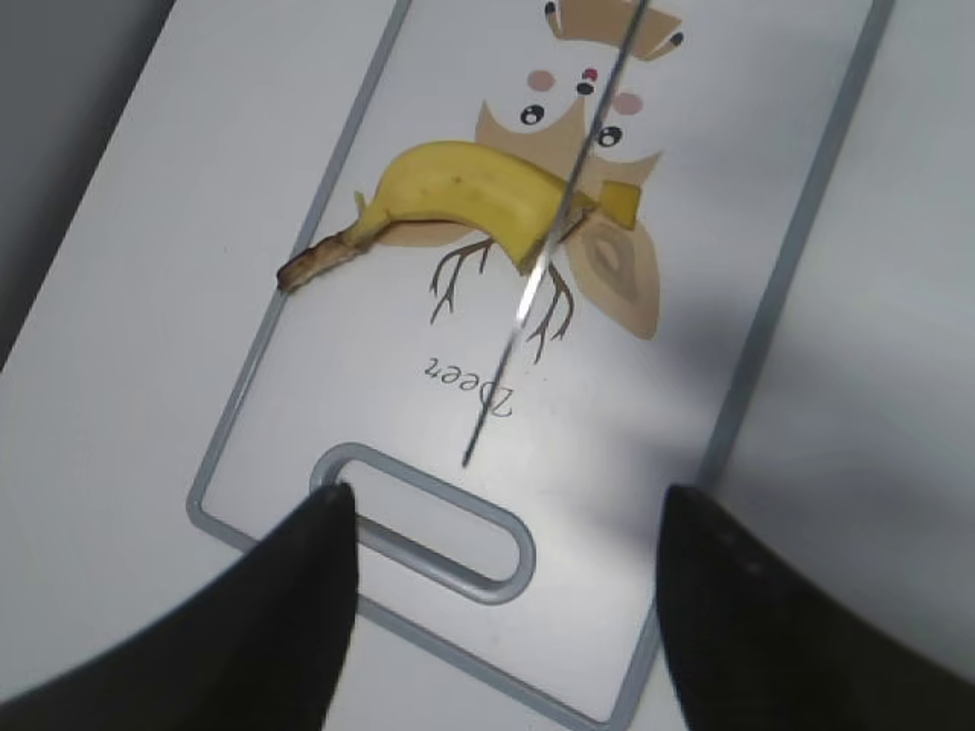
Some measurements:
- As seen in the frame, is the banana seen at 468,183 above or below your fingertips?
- above
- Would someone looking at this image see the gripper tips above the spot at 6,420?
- no
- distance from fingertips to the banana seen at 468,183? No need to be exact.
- roughly 23 cm
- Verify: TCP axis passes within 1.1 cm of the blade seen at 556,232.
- no
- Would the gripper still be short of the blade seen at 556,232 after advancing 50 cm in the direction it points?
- no
